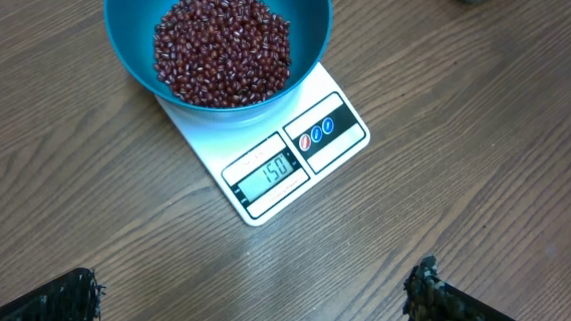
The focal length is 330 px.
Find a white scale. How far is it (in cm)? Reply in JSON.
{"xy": [269, 149], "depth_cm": 30.5}
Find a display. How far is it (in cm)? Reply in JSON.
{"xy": [271, 173], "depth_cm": 30.5}
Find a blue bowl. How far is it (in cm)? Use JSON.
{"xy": [135, 9], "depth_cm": 26.2}
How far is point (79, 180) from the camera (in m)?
0.31
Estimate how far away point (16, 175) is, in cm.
30.3
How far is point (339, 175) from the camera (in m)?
0.33
